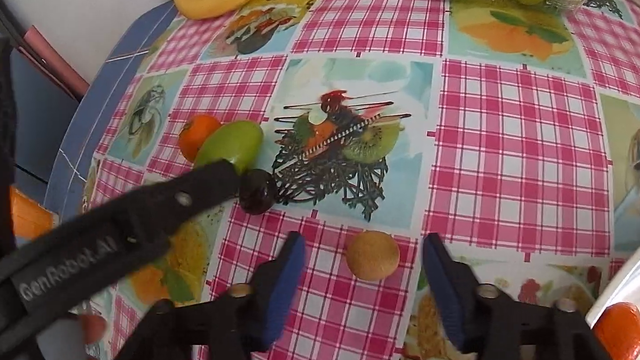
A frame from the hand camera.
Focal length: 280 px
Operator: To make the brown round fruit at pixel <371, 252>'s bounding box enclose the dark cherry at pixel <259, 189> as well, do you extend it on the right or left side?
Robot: left
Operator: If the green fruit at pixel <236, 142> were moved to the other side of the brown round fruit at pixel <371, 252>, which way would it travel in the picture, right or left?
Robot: right
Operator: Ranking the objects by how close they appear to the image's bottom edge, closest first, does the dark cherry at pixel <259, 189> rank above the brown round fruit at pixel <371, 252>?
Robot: no
